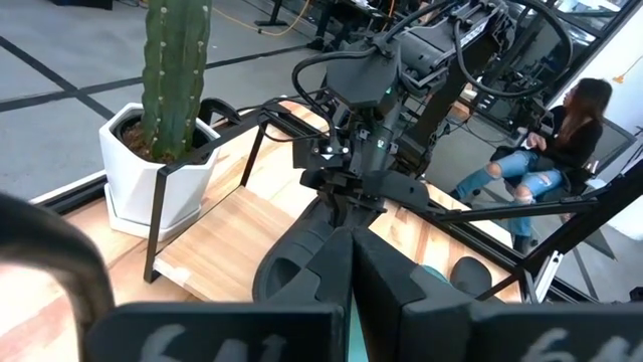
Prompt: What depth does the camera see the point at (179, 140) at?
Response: Around 41.0 cm

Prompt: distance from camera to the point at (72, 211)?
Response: Around 43.6 cm

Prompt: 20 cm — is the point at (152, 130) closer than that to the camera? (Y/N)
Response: N

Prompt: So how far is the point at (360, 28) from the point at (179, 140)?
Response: Around 498.4 cm

